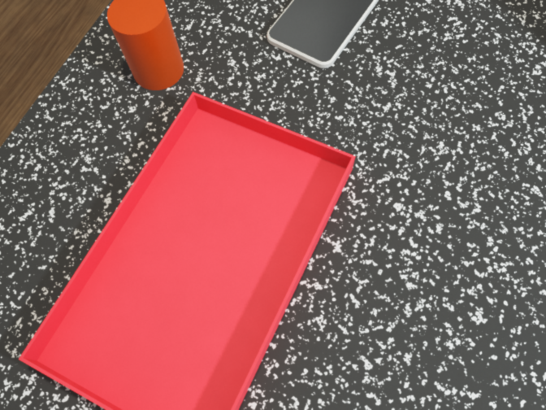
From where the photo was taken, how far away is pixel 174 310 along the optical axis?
0.38 m

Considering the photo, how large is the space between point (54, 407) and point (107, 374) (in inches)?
1.73

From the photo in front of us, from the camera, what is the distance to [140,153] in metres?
0.44

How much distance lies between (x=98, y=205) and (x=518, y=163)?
14.38 inches

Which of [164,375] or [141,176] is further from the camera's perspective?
[141,176]

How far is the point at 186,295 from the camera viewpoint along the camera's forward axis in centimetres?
38.7

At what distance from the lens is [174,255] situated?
1.312ft

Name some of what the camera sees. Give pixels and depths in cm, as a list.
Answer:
- tray (193,265): 39.6 cm
- cylinder (147,41): 41.1 cm

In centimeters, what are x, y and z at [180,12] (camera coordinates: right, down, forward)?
(-9.6, -19.9, 50.7)

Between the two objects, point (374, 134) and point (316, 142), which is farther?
point (374, 134)

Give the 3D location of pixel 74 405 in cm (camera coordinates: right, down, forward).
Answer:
(-14.6, 14.8, 36.0)

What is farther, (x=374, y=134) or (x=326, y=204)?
(x=374, y=134)

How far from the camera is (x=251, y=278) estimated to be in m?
0.39

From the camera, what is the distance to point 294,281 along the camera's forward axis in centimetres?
36.6

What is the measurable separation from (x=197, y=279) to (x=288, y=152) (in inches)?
5.36

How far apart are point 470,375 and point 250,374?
16.1 centimetres

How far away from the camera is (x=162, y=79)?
45.7 centimetres

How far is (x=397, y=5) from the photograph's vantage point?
501 mm
